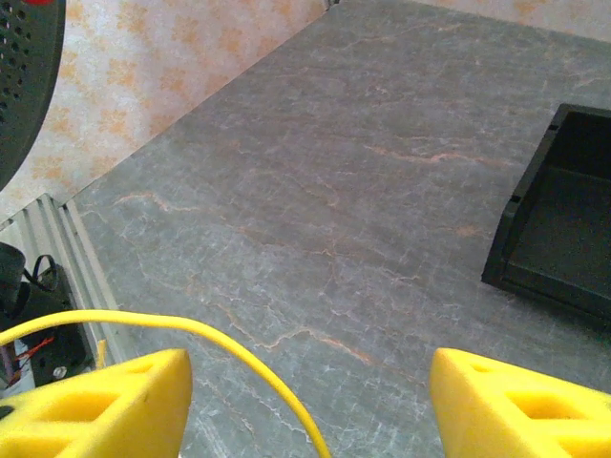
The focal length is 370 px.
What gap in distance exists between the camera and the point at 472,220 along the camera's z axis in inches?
15.61

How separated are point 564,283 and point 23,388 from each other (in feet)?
1.940

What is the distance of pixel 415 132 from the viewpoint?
19.50 inches

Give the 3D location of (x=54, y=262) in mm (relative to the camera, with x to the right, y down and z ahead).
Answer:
(-381, 55, 553)

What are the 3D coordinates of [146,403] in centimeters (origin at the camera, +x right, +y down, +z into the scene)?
(-3.1, 3.4, 7.1)

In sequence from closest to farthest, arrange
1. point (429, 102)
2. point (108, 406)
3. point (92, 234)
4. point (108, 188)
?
point (108, 406) → point (429, 102) → point (92, 234) → point (108, 188)

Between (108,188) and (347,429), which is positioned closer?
(347,429)

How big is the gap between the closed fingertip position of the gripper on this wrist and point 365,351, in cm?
27.8

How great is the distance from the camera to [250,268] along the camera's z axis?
45.1 centimetres

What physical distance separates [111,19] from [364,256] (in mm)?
584

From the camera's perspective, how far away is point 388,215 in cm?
43.4

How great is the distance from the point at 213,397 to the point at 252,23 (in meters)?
0.711

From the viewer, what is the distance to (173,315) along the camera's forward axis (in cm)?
44.7

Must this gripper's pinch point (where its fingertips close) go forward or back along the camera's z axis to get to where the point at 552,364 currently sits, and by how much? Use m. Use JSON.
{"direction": "forward", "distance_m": 0.208}

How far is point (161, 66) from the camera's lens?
70.6 centimetres

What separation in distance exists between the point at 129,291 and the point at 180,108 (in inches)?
17.14

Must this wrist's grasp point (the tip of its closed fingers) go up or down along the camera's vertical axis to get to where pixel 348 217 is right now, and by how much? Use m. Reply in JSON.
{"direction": "up", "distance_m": 0.046}

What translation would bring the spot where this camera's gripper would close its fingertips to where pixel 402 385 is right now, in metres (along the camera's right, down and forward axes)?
(0.082, 0.105, 0.234)

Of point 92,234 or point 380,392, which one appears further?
point 92,234

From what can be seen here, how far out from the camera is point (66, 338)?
18.24 inches

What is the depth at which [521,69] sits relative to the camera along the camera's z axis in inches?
19.77

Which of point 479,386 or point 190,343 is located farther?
point 190,343

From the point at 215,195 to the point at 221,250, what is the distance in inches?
4.09

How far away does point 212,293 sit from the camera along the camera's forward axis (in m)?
0.448

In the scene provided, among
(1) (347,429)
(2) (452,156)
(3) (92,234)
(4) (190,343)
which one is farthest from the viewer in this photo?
(3) (92,234)

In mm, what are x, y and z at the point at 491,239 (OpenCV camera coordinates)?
(185, 14, 378)

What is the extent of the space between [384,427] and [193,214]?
1.224 feet
